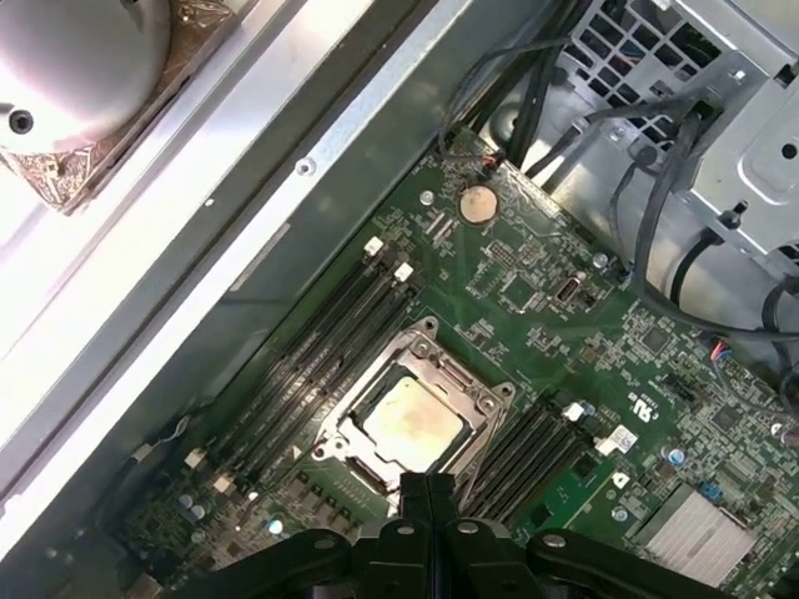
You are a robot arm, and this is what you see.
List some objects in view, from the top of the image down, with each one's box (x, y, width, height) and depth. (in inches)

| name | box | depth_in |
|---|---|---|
| black cable | [507, 0, 84, 167] | 10.0 |
| black cable | [437, 37, 132, 124] | 9.9 |
| black cable | [526, 96, 169, 82] | 9.1 |
| black cable | [633, 115, 166, 227] | 7.9 |
| green motherboard | [115, 153, 684, 446] | 10.7 |
| black cable | [669, 235, 49, 71] | 10.8 |
| black memory slot | [212, 261, 173, 192] | 10.8 |
| black memory slot | [230, 273, 162, 189] | 10.8 |
| black memory slot | [247, 288, 166, 192] | 10.6 |
| black memory slot | [463, 403, 124, 120] | 10.6 |
| silver heatsink | [635, 484, 122, 104] | 10.3 |

